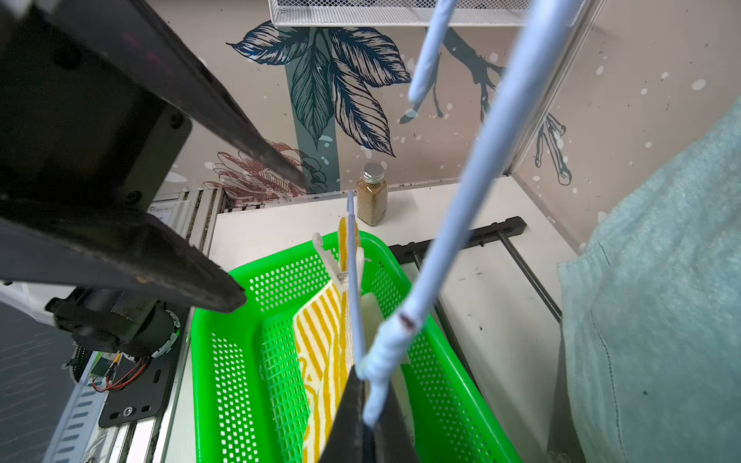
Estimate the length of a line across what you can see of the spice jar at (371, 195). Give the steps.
Actual span ≈ 12.2 cm
Edges: (371, 162), (371, 226)
Span in pixels = 226 − 162 = 64 px
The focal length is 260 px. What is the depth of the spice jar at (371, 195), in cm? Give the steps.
Depth = focal length × actual span / span in pixels = 260 × 12.2 / 64 = 49.6 cm
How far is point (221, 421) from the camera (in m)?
0.266
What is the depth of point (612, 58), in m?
0.457
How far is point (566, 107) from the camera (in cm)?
54.9
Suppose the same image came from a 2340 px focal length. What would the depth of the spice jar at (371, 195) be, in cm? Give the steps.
Depth = focal length × actual span / span in pixels = 2340 × 12.2 / 64 = 446.1 cm
